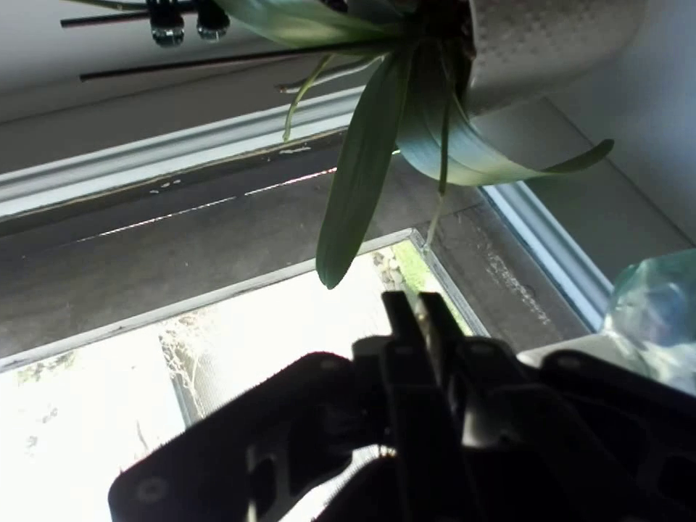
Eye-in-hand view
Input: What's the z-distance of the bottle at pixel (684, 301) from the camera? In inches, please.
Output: 6.8 in
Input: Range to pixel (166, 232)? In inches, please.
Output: 11.7 in
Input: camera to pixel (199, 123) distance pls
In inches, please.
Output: 12.1 in
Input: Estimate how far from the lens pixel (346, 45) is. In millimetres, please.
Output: 229 mm
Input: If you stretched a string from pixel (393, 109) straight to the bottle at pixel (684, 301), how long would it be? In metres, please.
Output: 0.130 m
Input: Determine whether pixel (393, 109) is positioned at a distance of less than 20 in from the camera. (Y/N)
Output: Y
